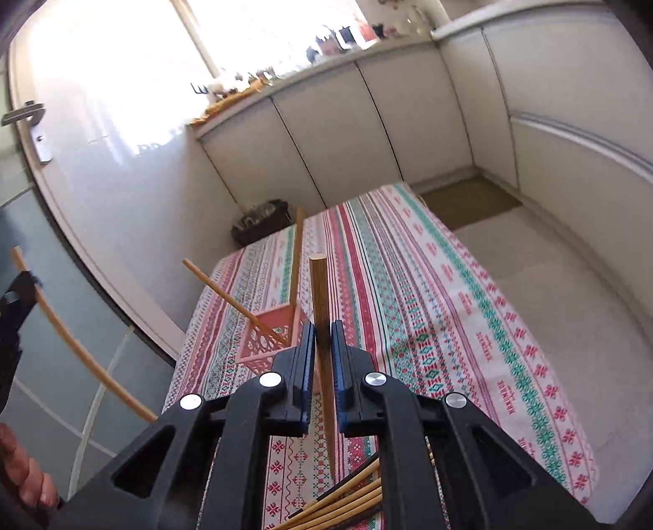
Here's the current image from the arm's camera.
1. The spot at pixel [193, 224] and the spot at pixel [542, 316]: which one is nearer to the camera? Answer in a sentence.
The nearer one is the spot at pixel [542, 316].
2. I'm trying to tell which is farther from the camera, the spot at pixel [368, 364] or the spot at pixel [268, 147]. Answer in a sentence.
That's the spot at pixel [268, 147].
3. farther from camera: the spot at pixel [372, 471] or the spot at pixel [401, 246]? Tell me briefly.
The spot at pixel [401, 246], by depth.
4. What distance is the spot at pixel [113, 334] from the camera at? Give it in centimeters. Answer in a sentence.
The depth is 35.0 cm.
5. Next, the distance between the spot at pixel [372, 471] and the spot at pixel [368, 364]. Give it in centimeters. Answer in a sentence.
It's about 20.1 cm.
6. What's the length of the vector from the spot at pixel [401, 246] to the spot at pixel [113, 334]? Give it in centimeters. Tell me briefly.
Estimated: 58.0 cm.
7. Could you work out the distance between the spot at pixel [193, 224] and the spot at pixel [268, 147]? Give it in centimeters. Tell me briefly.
Straight line: 49.9 cm.
